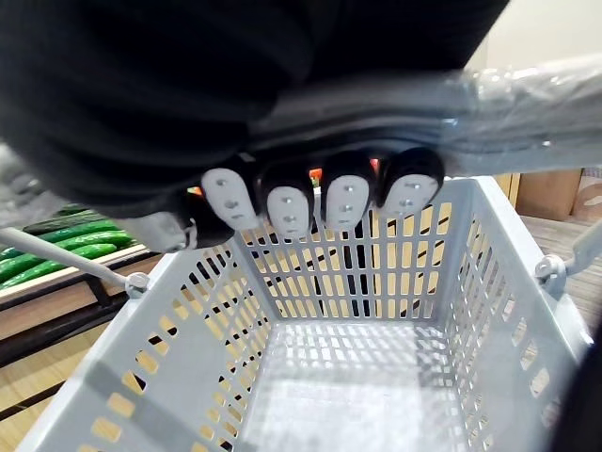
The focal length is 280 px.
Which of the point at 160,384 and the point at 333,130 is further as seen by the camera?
the point at 160,384

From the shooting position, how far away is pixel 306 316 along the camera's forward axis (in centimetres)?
38.5

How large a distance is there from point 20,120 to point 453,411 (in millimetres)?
340

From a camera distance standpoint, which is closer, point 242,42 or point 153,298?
point 242,42

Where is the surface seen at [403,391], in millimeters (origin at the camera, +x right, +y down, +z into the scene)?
(112, 156, 287)

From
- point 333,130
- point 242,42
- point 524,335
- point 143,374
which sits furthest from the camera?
point 143,374

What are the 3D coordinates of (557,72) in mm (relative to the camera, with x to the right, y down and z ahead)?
(57, -35, 60)

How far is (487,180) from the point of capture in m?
0.205

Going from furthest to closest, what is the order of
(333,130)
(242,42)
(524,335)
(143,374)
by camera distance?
(143,374)
(524,335)
(333,130)
(242,42)

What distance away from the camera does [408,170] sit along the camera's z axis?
0.074 metres

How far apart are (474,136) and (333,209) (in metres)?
0.040

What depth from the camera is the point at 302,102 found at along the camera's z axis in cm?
6.8

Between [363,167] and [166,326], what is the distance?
0.199 meters

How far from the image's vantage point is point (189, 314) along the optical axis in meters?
0.238

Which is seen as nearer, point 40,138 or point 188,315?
point 40,138

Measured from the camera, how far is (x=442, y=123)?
69 mm

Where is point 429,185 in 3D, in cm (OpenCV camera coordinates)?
(3.6, -1.4, 7.6)

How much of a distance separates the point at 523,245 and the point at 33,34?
193mm

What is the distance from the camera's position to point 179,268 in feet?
0.759

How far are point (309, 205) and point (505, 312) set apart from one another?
141mm

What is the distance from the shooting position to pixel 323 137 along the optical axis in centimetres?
7.4

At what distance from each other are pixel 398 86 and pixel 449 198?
0.199 meters

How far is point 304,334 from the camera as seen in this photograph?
37.1cm
